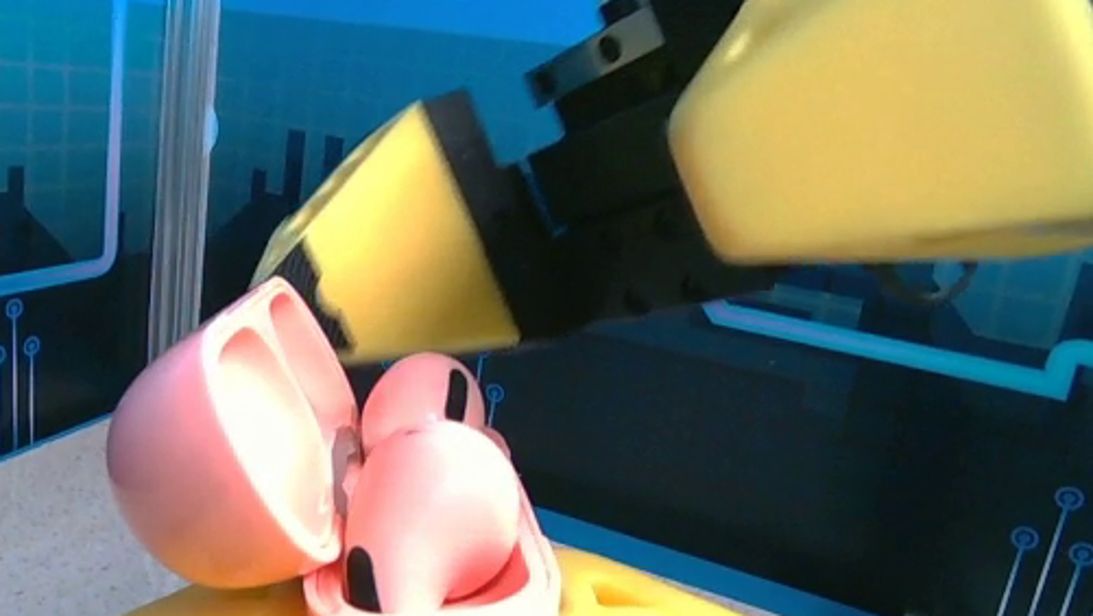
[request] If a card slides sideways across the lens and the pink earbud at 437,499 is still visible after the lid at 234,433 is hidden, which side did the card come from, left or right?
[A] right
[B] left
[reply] [B] left
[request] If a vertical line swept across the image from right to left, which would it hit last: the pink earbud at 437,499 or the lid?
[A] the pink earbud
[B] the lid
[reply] [B] the lid
